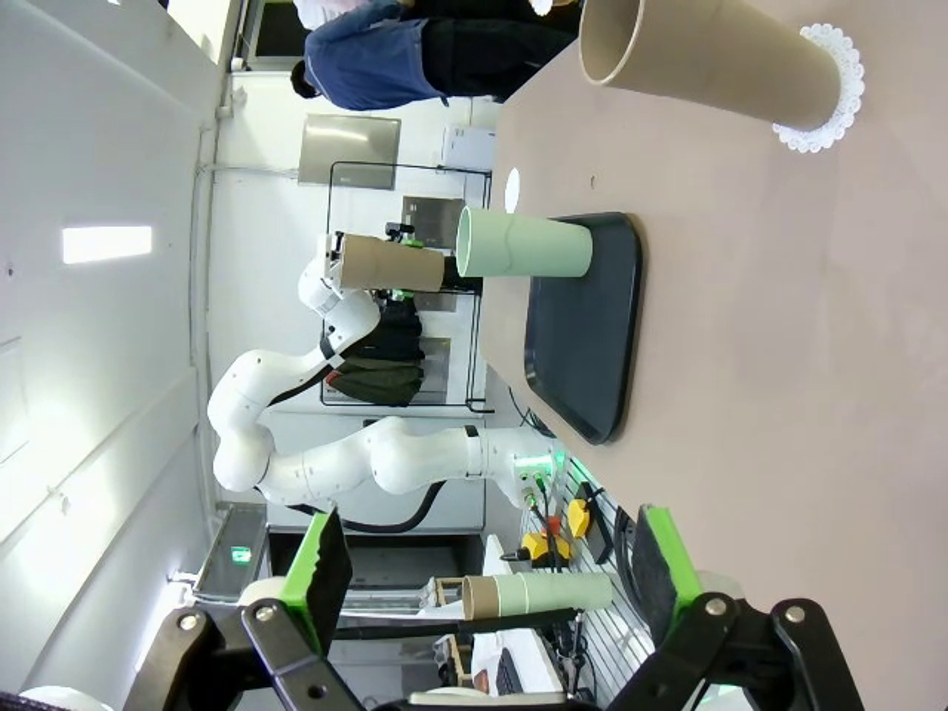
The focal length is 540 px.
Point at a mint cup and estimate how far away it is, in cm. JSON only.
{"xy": [498, 243], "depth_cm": 60.5}
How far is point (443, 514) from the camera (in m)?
4.60
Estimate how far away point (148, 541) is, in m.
2.78
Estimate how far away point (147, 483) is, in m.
2.73
